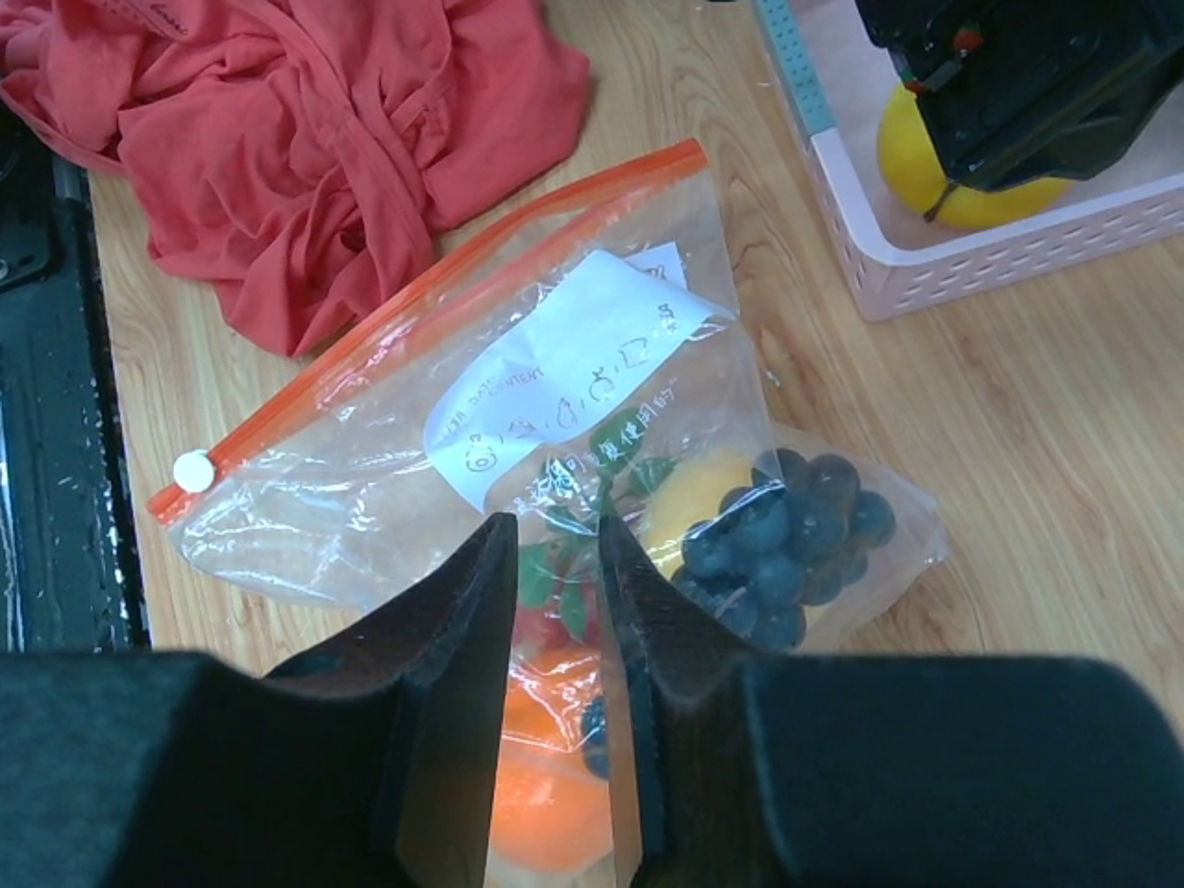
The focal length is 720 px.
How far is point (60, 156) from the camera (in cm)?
47.7
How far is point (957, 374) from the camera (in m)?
0.331
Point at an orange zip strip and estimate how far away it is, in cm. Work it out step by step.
Position in the image: (346, 369)
Edges: (209, 454), (679, 142)
Span in pixels = √((679 − 209)² + (454 − 142)²) = 564 px
Real span ≈ 21.7 cm
Distance from the camera = focal length × real span ÷ span in pixels = 720 × 21.7 ÷ 564 = 27.7 cm
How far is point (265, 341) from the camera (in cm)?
38.8
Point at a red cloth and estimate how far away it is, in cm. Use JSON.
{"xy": [298, 143], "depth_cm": 38.2}
